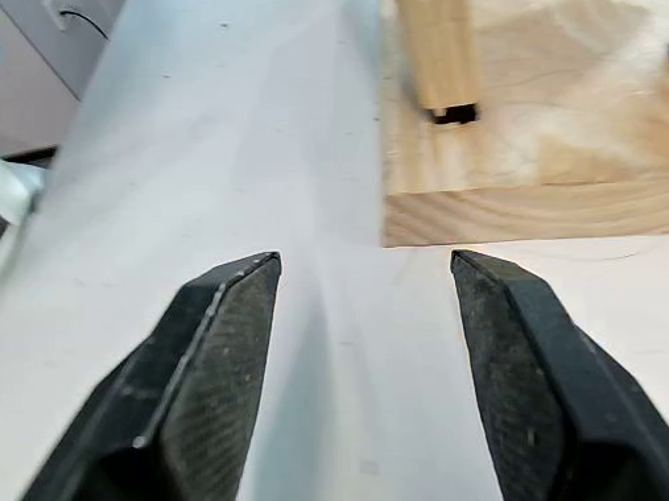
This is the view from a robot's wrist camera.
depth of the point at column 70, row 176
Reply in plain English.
The distance between the lens and the point at column 70, row 176 is 0.207 m.
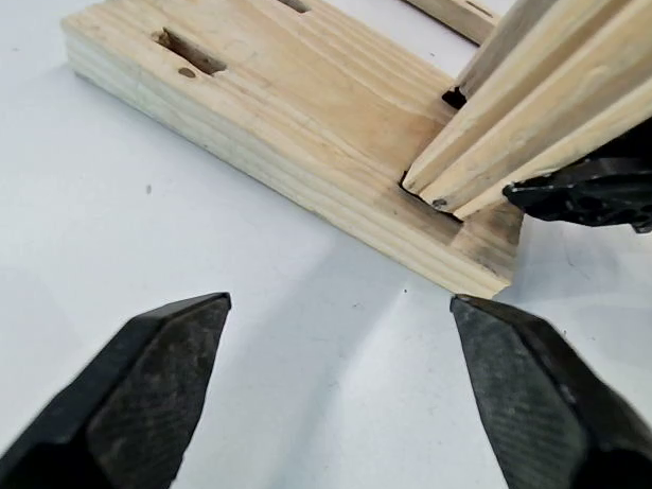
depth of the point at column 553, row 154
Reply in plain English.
The distance between the lens and the point at column 553, row 154 is 0.110 m.
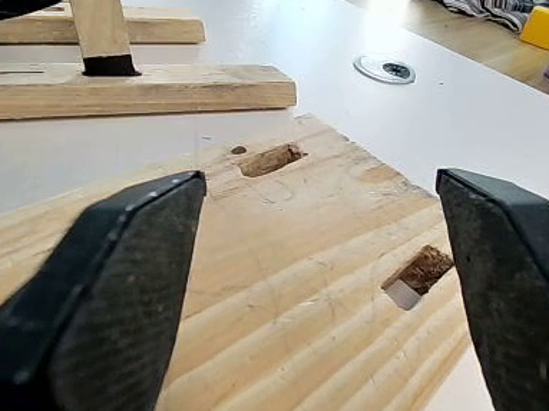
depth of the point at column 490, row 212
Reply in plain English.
The distance between the lens and the point at column 490, row 212 is 0.072 m.
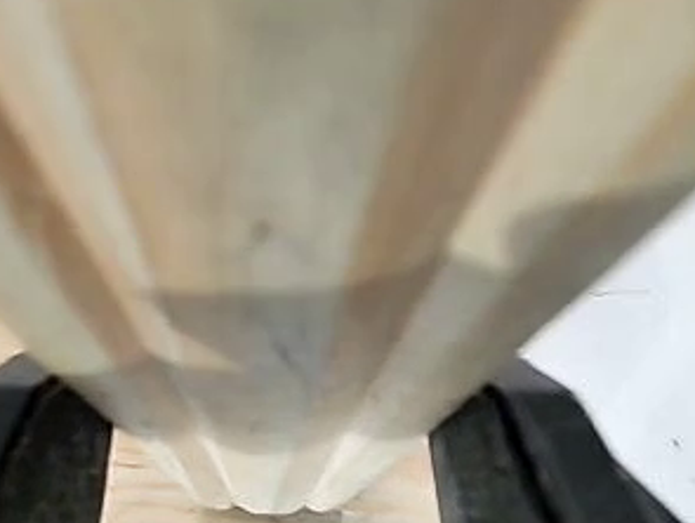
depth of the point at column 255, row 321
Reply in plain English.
The distance between the lens and the point at column 255, row 321 is 0.061 m.
